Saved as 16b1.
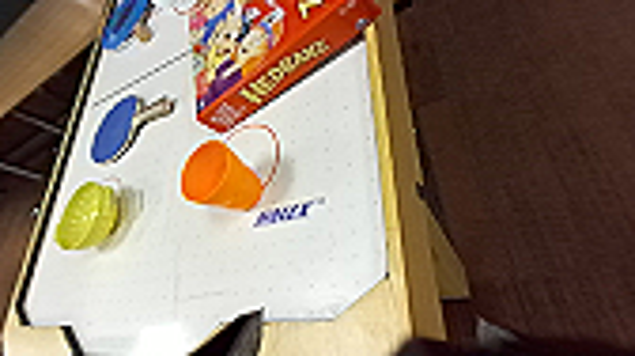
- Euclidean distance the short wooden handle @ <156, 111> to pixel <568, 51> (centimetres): 115.7
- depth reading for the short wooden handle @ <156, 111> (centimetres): 61.1
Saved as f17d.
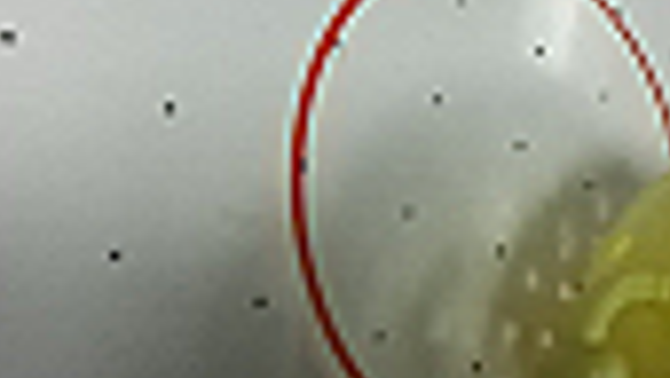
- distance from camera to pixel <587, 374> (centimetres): 11.1
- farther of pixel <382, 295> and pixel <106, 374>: pixel <382, 295>
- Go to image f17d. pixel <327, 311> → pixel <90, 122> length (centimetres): 5.3
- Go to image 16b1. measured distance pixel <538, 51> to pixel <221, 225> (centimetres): 113.3
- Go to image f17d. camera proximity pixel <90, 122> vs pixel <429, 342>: pixel <90, 122>
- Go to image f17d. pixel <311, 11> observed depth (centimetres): 14.2
